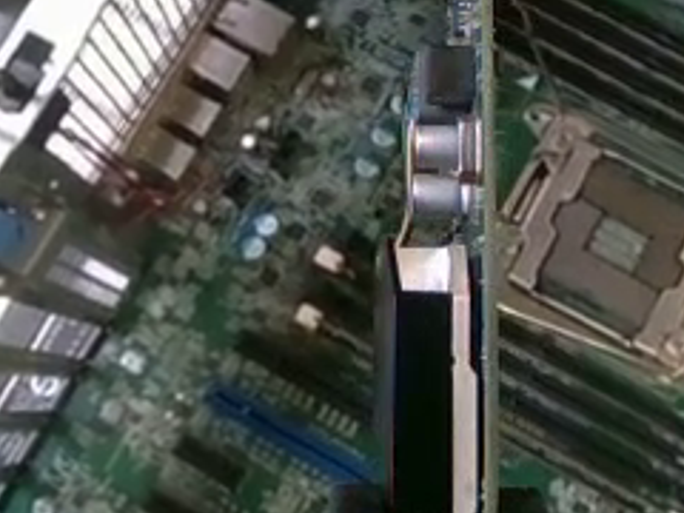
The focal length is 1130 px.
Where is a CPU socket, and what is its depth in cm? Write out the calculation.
Location: (625, 263)
Edges: (589, 341), (663, 180)
Size in the image = sqrt((663 - 589)**2 + (341 - 180)**2) = 177 px
Real size ~ 6.4 cm
Distance = focal length * real size / size in the image = 1130 * 6.4 / 177 = 40.9 cm
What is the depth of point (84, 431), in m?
0.391
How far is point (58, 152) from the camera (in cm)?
32.5
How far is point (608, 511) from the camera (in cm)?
38.4
